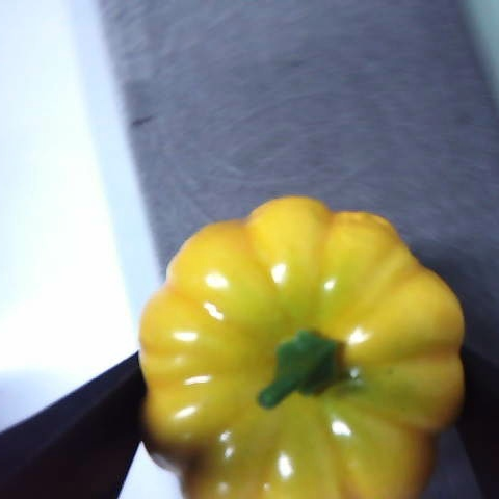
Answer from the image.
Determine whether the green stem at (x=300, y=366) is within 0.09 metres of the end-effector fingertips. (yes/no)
Yes.
